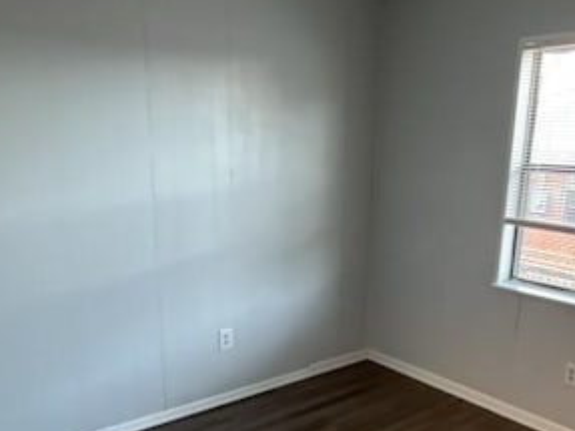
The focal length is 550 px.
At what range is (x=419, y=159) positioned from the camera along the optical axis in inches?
137

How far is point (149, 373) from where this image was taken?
9.89 ft

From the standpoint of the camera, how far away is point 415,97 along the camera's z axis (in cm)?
348

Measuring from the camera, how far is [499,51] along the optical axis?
9.79 feet

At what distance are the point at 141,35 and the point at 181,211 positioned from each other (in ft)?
2.71

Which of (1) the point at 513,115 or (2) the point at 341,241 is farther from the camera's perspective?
(2) the point at 341,241

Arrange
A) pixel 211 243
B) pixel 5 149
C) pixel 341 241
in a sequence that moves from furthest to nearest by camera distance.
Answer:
1. pixel 341 241
2. pixel 211 243
3. pixel 5 149

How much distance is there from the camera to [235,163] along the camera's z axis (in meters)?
3.20

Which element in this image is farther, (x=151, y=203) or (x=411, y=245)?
(x=411, y=245)

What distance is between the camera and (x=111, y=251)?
9.36 feet

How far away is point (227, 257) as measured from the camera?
10.6 feet

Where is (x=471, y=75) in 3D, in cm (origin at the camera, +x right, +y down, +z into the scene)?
(107, -79, 314)

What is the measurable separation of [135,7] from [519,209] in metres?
2.14

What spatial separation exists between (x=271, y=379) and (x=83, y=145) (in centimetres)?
172

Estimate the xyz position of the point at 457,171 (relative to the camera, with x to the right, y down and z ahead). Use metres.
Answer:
(1.03, -0.26, 3.23)

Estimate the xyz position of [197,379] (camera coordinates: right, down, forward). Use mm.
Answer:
(-488, 946, 3184)

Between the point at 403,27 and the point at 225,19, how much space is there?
44.9 inches

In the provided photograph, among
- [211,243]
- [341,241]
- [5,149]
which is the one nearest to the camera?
[5,149]

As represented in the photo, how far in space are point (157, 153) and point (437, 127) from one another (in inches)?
63.1

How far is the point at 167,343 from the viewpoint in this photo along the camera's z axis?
3.06 metres

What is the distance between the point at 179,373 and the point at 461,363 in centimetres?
167

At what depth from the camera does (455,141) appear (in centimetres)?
324

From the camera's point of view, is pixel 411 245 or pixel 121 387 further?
pixel 411 245
